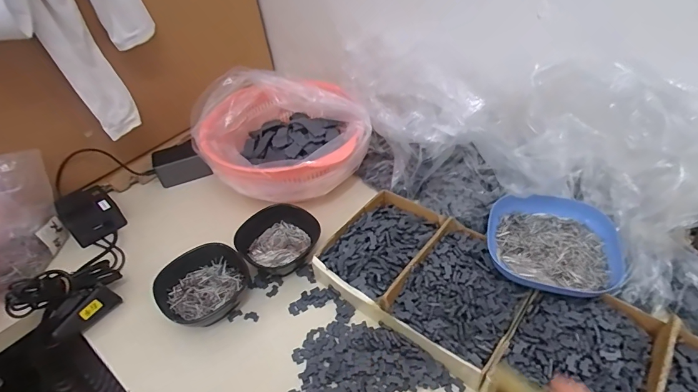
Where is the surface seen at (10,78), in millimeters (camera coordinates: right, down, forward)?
(-432, -150, 496)

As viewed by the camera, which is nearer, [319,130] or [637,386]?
[637,386]

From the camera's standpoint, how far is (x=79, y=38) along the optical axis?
551 millimetres

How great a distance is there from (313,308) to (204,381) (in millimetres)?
147

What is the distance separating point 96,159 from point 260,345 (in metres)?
0.42

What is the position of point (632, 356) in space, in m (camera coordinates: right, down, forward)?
(0.279, 0.157, 0.381)

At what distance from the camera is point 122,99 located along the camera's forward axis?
23.92 inches

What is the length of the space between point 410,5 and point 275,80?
245 mm

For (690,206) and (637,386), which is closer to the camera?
(637,386)

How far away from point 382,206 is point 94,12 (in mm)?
486

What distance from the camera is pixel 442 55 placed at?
0.59 meters

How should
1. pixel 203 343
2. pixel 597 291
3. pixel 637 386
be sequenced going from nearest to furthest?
pixel 637 386 < pixel 597 291 < pixel 203 343

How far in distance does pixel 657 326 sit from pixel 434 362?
0.24 m

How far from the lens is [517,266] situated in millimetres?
460

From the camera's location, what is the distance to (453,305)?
1.422 ft

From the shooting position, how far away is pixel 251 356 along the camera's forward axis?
1.502 ft

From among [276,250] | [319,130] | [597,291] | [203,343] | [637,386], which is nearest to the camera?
[637,386]

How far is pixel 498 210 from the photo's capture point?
50.4 centimetres

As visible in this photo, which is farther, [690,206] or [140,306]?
[140,306]

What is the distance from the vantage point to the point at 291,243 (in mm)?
550

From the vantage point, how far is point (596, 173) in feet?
1.61

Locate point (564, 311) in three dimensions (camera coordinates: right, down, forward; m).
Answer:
(0.234, 0.126, 0.421)

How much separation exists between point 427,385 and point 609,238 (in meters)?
0.28
